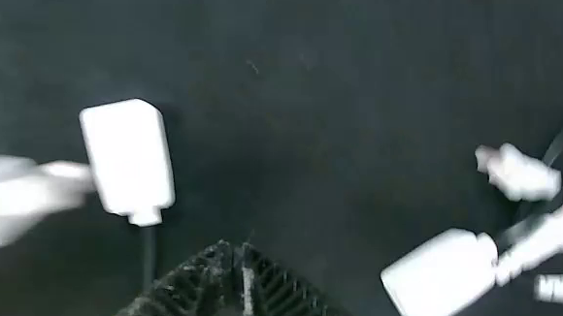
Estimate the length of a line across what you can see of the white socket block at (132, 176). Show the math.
Physical size ≈ 5.9 cm
Endpoints: (117, 101), (142, 225)
Apparent size = sqrt((142 - 117)^2 + (225 - 101)^2) = 126 px
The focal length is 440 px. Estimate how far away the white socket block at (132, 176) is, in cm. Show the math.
Distance from the camera = focal length * physical size / apparent size = 440 * 5.9 / 126 = 20.6 cm
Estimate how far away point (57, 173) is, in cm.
19.6
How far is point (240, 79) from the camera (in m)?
0.219
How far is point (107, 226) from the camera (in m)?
0.220
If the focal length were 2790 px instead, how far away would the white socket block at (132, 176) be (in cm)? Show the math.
Distance from the camera = focal length * physical size / apparent size = 2790 * 5.9 / 126 = 130.6 cm
